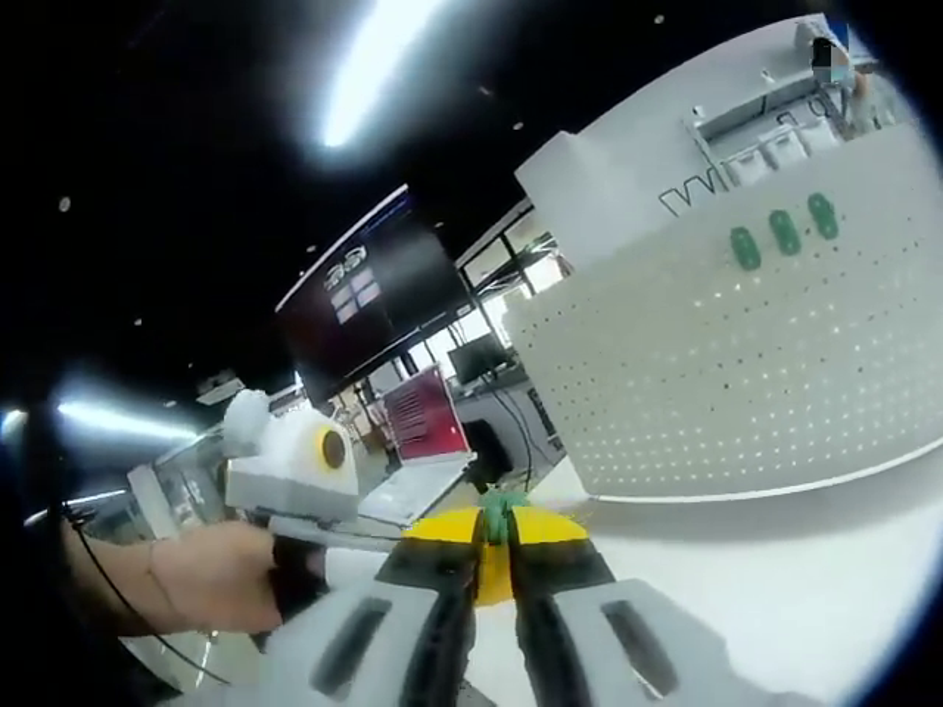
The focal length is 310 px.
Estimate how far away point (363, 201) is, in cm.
238.7
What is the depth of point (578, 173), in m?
2.443
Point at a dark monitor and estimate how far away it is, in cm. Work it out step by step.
Location: (482, 354)
Opposite edges: (455, 368), (501, 345)
Apparent size = sqrt((501 - 455)^2 + (368 - 345)^2) = 51 px
True size ≈ 50.5 cm
Distance from the camera = focal length * true size / apparent size = 310 * 50.5 / 51 = 307.0 cm
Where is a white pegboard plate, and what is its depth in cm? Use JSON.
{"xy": [699, 379], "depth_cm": 30.5}
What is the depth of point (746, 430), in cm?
27.4
